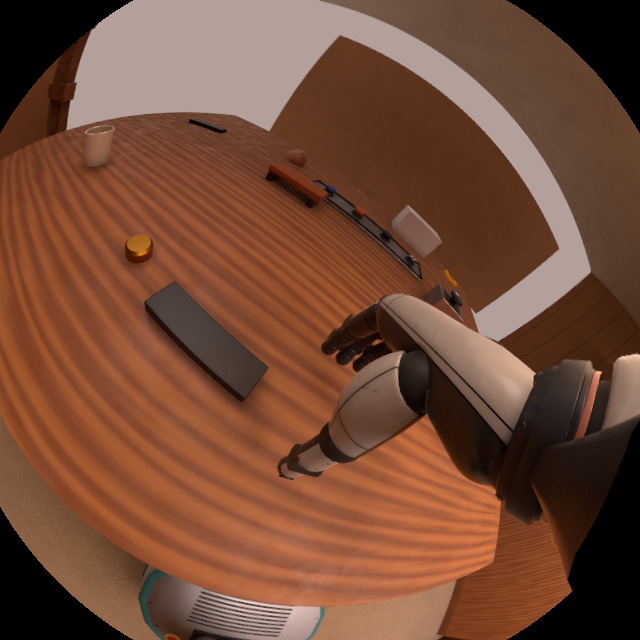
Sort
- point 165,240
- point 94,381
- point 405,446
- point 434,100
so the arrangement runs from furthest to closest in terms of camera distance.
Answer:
point 434,100, point 405,446, point 165,240, point 94,381

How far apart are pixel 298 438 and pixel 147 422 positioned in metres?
0.17

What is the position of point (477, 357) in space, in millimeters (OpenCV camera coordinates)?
(61, 15, 71)

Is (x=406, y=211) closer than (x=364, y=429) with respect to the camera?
No

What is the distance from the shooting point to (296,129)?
332.3 cm

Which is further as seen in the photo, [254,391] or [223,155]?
[223,155]

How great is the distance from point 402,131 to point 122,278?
4623mm

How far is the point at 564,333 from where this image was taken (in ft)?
6.62

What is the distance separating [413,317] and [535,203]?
18.007 feet

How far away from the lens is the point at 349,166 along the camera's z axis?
142.21 inches

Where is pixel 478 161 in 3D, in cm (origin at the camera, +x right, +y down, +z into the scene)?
(294.0, -294.0, 265.0)

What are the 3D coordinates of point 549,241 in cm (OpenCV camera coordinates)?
(505.1, -172.8, 281.4)

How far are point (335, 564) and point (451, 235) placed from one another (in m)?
4.96

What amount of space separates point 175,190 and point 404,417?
510mm

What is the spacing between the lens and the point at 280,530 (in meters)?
0.16

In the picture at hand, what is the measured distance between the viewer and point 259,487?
0.18m

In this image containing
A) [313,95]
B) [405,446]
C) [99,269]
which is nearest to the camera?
[99,269]

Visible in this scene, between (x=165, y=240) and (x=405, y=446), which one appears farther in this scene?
(x=405, y=446)

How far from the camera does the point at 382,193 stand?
3.78 m

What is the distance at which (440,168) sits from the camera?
3.06m

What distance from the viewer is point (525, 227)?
116.58 inches

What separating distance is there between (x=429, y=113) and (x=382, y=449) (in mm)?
4802

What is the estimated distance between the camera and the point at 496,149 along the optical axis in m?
2.32
